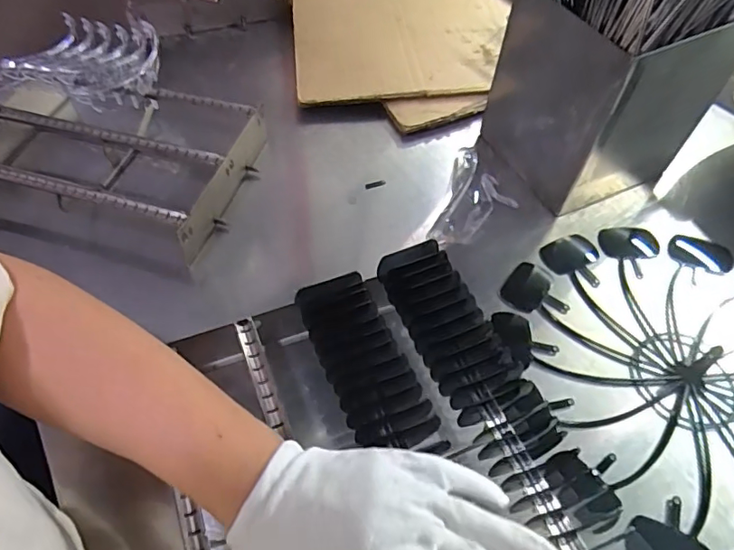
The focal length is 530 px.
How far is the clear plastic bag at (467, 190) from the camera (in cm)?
58.2
